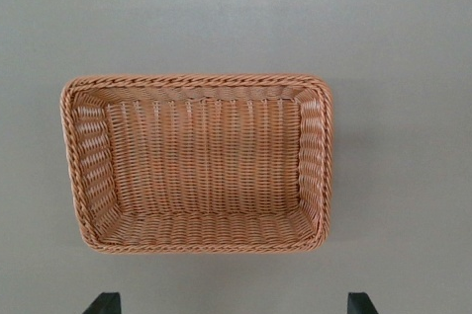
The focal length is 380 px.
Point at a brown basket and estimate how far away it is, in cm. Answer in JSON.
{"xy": [189, 162], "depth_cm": 56.1}
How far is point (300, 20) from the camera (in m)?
0.52
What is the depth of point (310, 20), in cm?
51.5
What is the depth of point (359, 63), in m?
0.53
